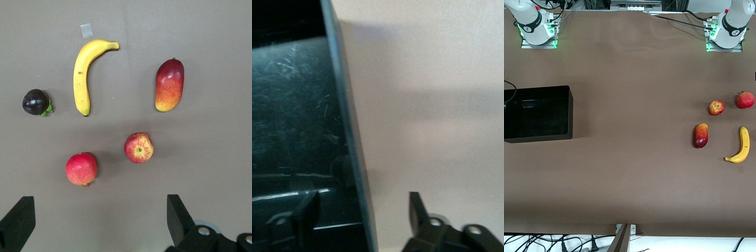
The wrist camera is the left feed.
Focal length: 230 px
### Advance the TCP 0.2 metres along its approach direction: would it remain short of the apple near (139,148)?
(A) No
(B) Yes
(B)

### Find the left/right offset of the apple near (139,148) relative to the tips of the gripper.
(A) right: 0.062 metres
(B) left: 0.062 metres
(A)

